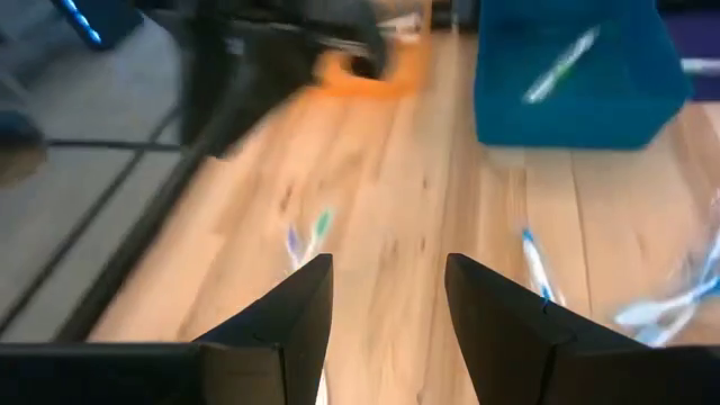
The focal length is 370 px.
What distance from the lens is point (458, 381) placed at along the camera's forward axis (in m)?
0.270

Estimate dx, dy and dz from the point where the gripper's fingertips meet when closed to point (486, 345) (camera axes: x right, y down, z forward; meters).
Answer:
(0.017, 0.012, -0.029)

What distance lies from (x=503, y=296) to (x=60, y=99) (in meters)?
3.360

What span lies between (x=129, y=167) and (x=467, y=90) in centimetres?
204.1

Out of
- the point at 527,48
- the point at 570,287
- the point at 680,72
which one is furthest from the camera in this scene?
the point at 527,48

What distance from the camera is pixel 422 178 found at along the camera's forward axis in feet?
1.309

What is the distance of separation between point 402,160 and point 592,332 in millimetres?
366

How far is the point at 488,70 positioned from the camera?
1.607 feet

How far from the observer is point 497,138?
1.299ft

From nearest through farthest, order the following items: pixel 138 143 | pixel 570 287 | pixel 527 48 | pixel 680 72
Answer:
1. pixel 570 287
2. pixel 680 72
3. pixel 527 48
4. pixel 138 143

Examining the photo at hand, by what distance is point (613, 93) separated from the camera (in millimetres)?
419

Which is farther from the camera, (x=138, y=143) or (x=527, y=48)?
(x=138, y=143)

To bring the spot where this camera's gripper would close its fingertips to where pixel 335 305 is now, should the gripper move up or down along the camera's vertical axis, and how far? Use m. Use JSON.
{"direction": "down", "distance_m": 0.070}

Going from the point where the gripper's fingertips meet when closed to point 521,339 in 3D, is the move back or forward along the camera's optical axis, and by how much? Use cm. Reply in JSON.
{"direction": "back", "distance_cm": 4.3}

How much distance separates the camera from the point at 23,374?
34 mm

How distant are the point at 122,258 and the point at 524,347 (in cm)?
44.3

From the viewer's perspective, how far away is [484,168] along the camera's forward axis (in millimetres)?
391

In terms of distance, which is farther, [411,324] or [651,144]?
[651,144]

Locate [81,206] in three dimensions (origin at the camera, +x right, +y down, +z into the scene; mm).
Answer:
(-1424, 1, 1830)

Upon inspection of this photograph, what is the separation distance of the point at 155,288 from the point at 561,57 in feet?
1.798

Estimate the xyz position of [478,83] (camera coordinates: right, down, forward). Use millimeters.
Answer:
(125, -132, 391)

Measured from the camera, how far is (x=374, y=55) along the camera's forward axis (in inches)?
7.70

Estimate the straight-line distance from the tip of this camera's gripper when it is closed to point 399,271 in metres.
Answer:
0.231

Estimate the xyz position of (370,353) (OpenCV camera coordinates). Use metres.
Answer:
(0.007, 0.120, 0.295)

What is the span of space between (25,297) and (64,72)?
2.088m

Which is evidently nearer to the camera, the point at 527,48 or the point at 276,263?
the point at 276,263

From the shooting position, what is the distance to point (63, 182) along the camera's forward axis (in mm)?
1988
